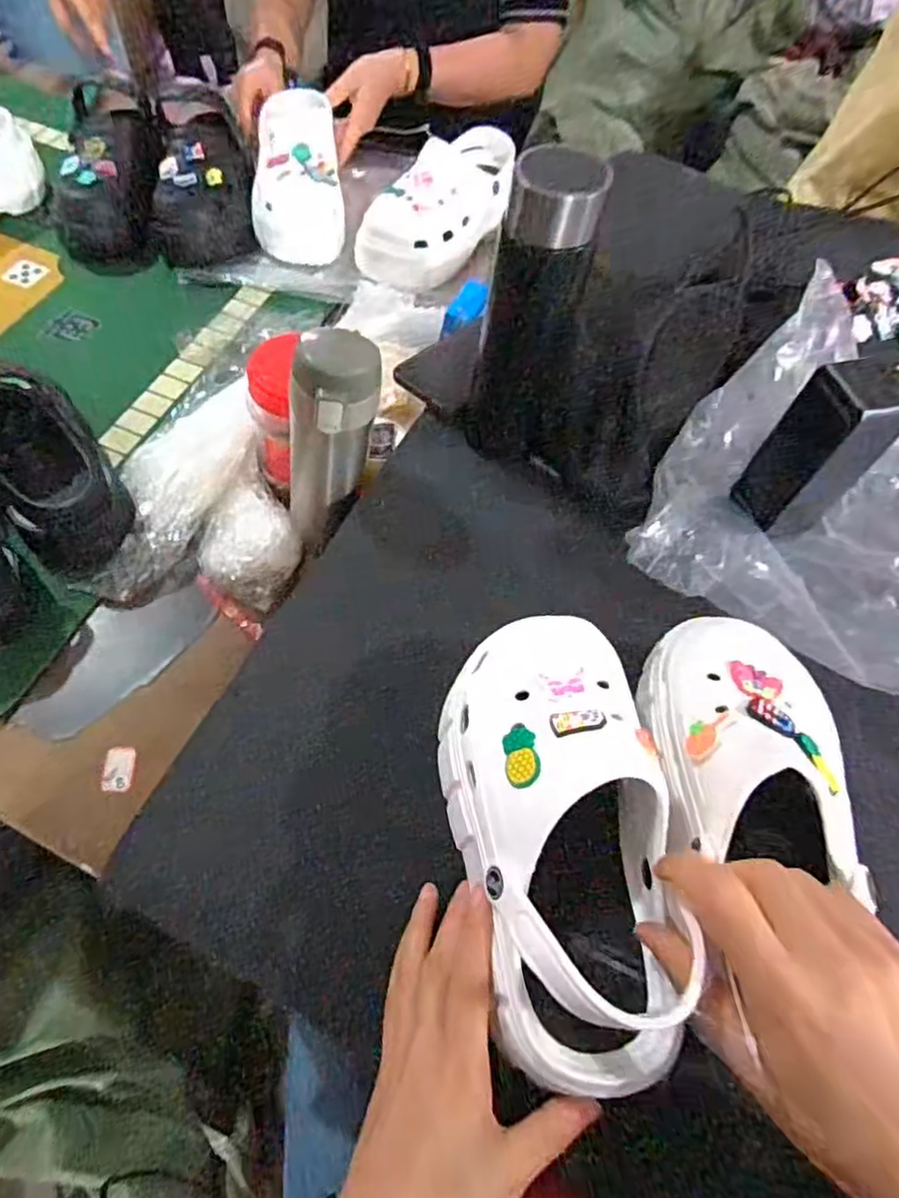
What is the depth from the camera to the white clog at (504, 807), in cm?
33.1
